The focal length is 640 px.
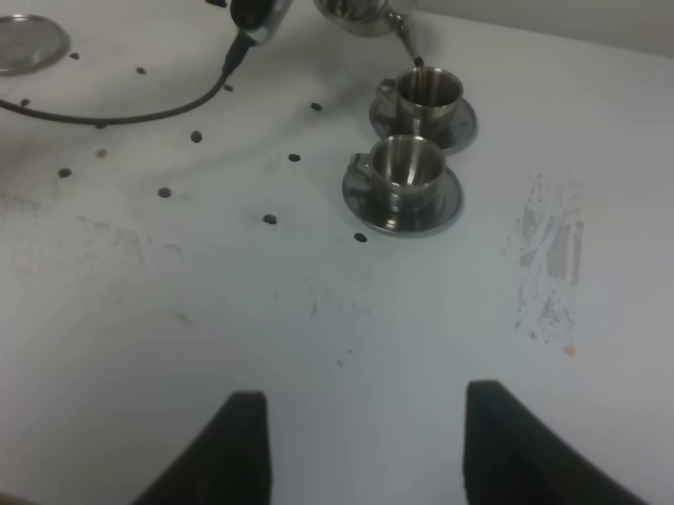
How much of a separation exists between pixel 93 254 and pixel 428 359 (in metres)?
0.252

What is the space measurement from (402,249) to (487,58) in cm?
28.3

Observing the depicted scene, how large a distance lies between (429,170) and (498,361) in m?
0.160

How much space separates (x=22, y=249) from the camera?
0.471 m

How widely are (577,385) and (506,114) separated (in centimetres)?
28.5

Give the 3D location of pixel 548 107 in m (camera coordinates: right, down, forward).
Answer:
(0.197, -0.138, 0.610)

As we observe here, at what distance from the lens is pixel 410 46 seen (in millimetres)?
646

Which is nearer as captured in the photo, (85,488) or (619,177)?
(85,488)

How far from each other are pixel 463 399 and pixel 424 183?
159 mm

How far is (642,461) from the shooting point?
3.63 inches

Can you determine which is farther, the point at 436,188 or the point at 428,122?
the point at 428,122

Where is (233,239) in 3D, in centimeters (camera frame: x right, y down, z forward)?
(-8.1, -1.1, 48.5)

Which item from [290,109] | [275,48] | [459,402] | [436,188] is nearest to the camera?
[459,402]

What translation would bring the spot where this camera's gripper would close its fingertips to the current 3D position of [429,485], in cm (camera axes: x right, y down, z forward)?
(4.8, 10.3, 24.9)

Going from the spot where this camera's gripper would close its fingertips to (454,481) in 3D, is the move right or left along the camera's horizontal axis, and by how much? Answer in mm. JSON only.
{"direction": "right", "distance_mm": 63}

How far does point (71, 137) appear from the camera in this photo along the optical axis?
552mm

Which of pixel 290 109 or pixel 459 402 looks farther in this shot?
pixel 290 109

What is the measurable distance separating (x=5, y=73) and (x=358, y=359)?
44.4 centimetres

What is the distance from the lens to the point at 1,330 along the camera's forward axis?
0.426m

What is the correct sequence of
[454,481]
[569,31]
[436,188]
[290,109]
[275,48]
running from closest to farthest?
[454,481], [436,188], [290,109], [275,48], [569,31]

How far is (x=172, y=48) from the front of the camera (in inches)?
25.46

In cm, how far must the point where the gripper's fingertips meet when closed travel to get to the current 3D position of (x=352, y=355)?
30.5

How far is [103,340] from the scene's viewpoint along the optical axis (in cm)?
42.4

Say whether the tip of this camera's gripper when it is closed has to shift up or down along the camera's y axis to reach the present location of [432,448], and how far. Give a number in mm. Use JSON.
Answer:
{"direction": "down", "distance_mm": 86}

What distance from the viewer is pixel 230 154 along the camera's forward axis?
0.548 m

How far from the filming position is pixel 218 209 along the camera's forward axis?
1.654 ft

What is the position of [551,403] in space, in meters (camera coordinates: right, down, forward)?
(0.133, 0.094, 0.407)
